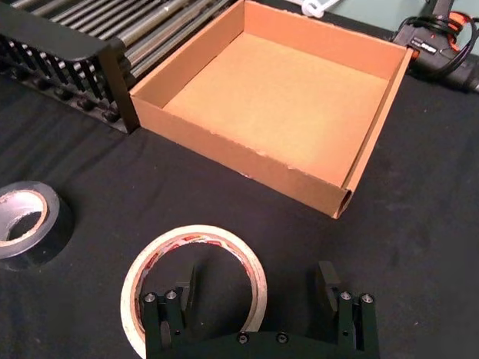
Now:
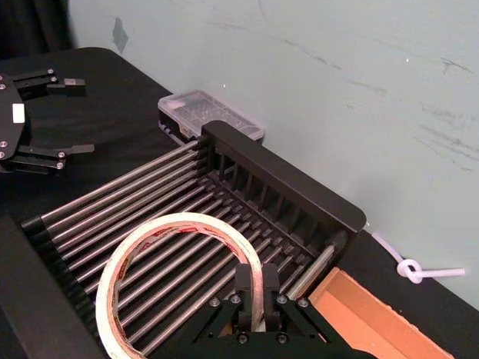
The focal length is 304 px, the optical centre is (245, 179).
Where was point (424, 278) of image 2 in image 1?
[324, 12]
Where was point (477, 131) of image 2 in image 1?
out of view
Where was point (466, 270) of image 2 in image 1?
out of view
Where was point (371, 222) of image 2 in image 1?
out of view
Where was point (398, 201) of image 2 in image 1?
out of view
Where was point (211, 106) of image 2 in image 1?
out of view
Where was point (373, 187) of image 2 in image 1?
out of view
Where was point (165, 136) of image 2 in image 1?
out of view
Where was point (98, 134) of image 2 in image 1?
out of view
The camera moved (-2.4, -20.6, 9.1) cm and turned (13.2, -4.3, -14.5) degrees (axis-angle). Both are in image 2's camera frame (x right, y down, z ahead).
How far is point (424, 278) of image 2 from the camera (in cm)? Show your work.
Match in image 1: (324, 12)
Lens distortion: small
Without the rotation = (324, 12) rotated by (-13.2, 4.3, 14.5) degrees = (370, 116)
Disparity in y = 116 − 278 = -162 px
Pixels from centre = 116 − 179 = -63 px
Depth = (focal length × move down − pixels from centre × move ahead) / disparity = (304 × (-20.6) − (-63) × 9.1) / (-162) = (-6262.4 − (-573.3)) / (-162) = -5689.1 / (-162) = 35.1 cm
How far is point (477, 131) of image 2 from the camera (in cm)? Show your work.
Match in image 1: out of view, so can't triangulate
Depth ≈ 26.1 cm
